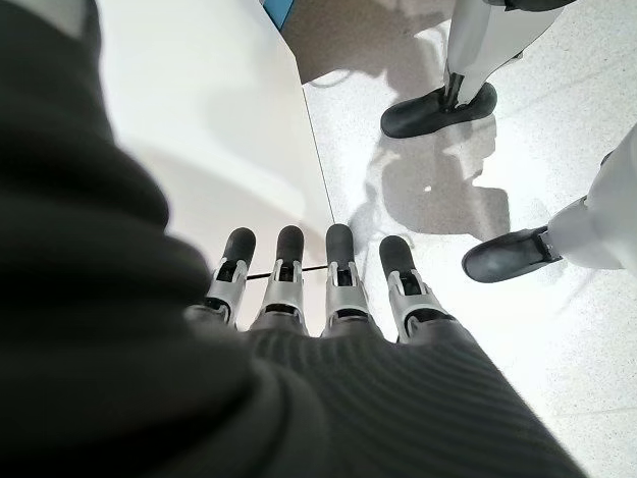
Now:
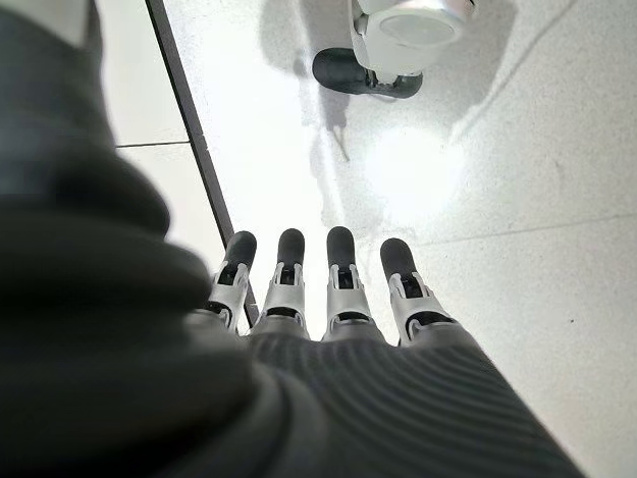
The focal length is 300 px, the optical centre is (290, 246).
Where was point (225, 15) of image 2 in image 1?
[373, 150]
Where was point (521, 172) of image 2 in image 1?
out of view
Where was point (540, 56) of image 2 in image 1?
out of view
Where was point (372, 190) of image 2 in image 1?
[571, 326]
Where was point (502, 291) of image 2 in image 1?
out of view
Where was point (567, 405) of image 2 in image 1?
out of view
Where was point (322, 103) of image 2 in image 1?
[489, 224]
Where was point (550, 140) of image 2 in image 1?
out of view
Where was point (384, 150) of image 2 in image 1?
[583, 276]
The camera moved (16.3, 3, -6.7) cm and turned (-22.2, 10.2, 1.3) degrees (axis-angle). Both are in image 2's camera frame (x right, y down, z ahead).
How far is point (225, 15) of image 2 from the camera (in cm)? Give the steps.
In image 1: (373, 150)
Lens distortion: small
Corrected for the turn = (373, 150) rotated by (22.2, -10.2, -1.3) degrees = (326, 0)
Parallax in x = 326 − 225 = 101 px
Pixels from centre = 326 − 290 = 36 px
Depth = (focal length × move right − pixels from centre × move ahead) ÷ parallax = (300 × 16.3 − 36 × (-6.7)) ÷ 101 = (4890 − (-241.2)) ÷ 101 = 5131.2 ÷ 101 = 50.8 cm
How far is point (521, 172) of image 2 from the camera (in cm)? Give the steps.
In image 1: out of view, so can't triangulate
Estimated depth ≈ 48.3 cm
